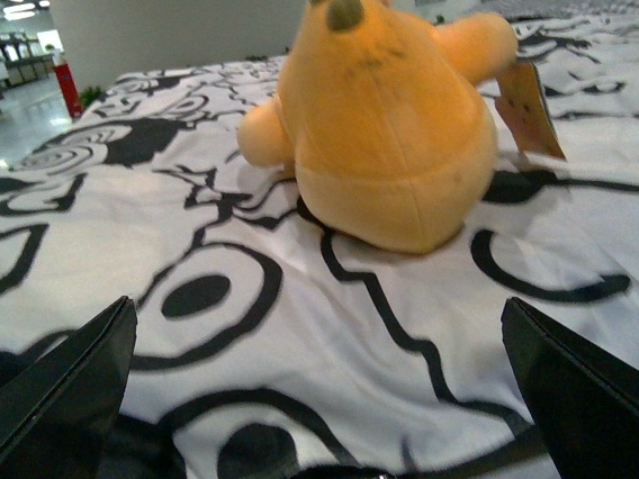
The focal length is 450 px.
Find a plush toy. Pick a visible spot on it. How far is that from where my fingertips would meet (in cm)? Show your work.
Where the fingertips would meet: pixel (314, 313), depth ≈ 10.0 cm
Plush toy: pixel (377, 118), depth ≈ 18.5 cm
Forward = object depth − fingertip depth = 18.5 − 10.0 = 8.5 cm
Right of the fingertips ≈ 3.3 cm
Down from the fingertips ≈ -6.2 cm
Total distance = √(forward² + right² + down²) = √(8.5² + 3.3² + (-6.2)²) = 11.0 cm
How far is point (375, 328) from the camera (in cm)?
19.0
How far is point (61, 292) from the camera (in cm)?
23.0
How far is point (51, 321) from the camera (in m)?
0.210
